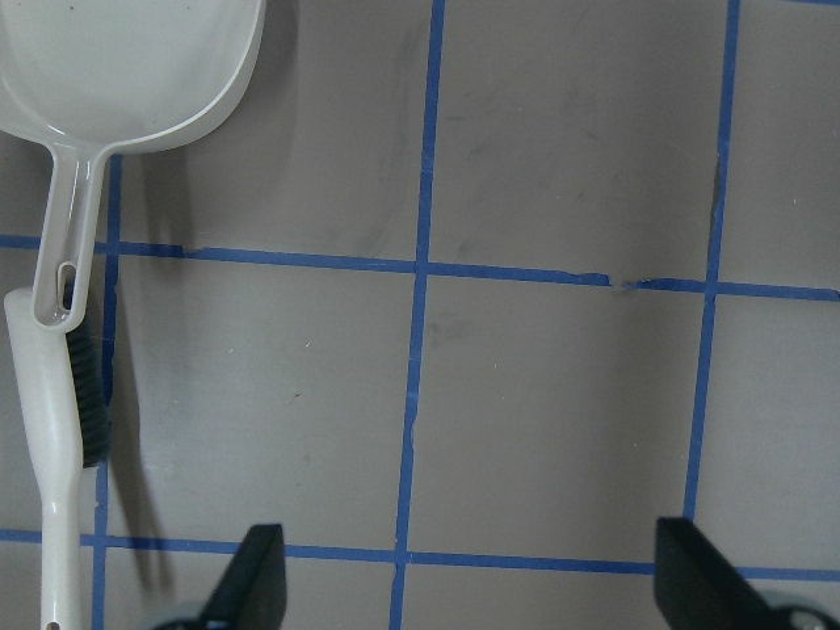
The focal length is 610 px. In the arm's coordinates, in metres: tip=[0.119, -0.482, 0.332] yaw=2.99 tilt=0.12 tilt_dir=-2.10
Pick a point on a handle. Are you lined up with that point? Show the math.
Handle: pixel (66, 255)
Going straight down, the gripper lands at: (423, 391)
Error right in the image ≈ -0.239 m
Error up in the image ≈ 0.106 m
Image right, in the arm's axes = (cos(yaw), sin(yaw)) = (cos(2.99), sin(2.99)) = (-0.989, 0.151)
Image up, in the arm's axes = (-sin(yaw), cos(yaw)) = (-0.151, -0.989)
Move = error right × image right + error up × image up = -0.239 × (-0.989, 0.151) + 0.106 × (-0.151, -0.989) = (0.220, -0.141) m
New position = tip + move = (0.119, -0.482) + (0.220, -0.141) = (0.339, -0.623) m
Length of the move = √(0.220² + (-0.141)²) = 0.261 m
Lined up (within 0.02 m)? 0.261 ≥ 0.02, so no
